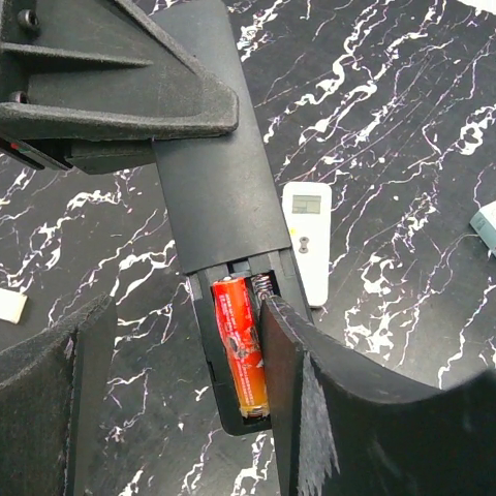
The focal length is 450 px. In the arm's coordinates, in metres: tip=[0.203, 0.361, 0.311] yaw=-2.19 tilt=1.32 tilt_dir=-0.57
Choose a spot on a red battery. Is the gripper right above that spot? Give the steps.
Red battery: at (240, 346)
Where the gripper would land: (185, 305)
Error right in the image ≈ 0.018 m
Error up in the image ≈ -0.017 m
Image right, in the arm's axes = (cos(yaw), sin(yaw)) = (cos(-2.19), sin(-2.19)) = (-0.580, -0.814)
Image up, in the arm's axes = (-sin(yaw), cos(yaw)) = (0.814, -0.580)
Move = error right × image right + error up × image up = 0.018 × (-0.580, -0.814) + (-0.017) × (0.814, -0.580) = (-0.024, -0.005) m
Target = tip + move = (0.203, 0.361) + (-0.024, -0.005) = (0.179, 0.356) m
Length of the move = √((-0.024)² + (-0.005)²) = 0.025 m
Lined up (within 0.02 m)? 0.025 ≥ 0.02, so no
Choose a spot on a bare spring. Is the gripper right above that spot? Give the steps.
Bare spring: at (266, 282)
Where the gripper would land: (185, 305)
Error right in the image ≈ 0.027 m
Error up in the image ≈ 0.003 m
Image right, in the arm's axes = (cos(yaw), sin(yaw)) = (cos(-2.19), sin(-2.19)) = (-0.580, -0.814)
Image up, in the arm's axes = (-sin(yaw), cos(yaw)) = (0.814, -0.580)
Move = error right × image right + error up × image up = 0.027 × (-0.580, -0.814) + 0.003 × (0.814, -0.580) = (-0.013, -0.024) m
Target = tip + move = (0.203, 0.361) + (-0.013, -0.024) = (0.190, 0.337) m
Length of the move = √((-0.013)² + (-0.024)²) = 0.027 m
Lined up (within 0.02 m)? 0.027 ≥ 0.02, so no
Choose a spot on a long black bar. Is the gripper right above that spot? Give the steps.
Long black bar: at (220, 197)
Where the gripper would land: (185, 305)
Error right in the image ≈ 0.014 m
Error up in the image ≈ 0.030 m
Image right, in the arm's axes = (cos(yaw), sin(yaw)) = (cos(-2.19), sin(-2.19)) = (-0.580, -0.814)
Image up, in the arm's axes = (-sin(yaw), cos(yaw)) = (0.814, -0.580)
Move = error right × image right + error up × image up = 0.014 × (-0.580, -0.814) + 0.030 × (0.814, -0.580) = (0.016, -0.029) m
Target = tip + move = (0.203, 0.361) + (0.016, -0.029) = (0.219, 0.332) m
Length of the move = √(0.016² + (-0.029)²) = 0.033 m
Lined up (within 0.02 m)? 0.033 ≥ 0.02, so no
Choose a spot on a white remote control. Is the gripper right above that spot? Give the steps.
White remote control: at (306, 241)
Where the gripper would land: (185, 305)
Error right in the image ≈ 0.058 m
Error up in the image ≈ 0.149 m
Image right, in the arm's axes = (cos(yaw), sin(yaw)) = (cos(-2.19), sin(-2.19)) = (-0.580, -0.814)
Image up, in the arm's axes = (-sin(yaw), cos(yaw)) = (0.814, -0.580)
Move = error right × image right + error up × image up = 0.058 × (-0.580, -0.814) + 0.149 × (0.814, -0.580) = (0.088, -0.134) m
Target = tip + move = (0.203, 0.361) + (0.088, -0.134) = (0.291, 0.227) m
Length of the move = √(0.088² + (-0.134)²) = 0.160 m
Lined up (within 0.02 m)? 0.160 ≥ 0.02, so no
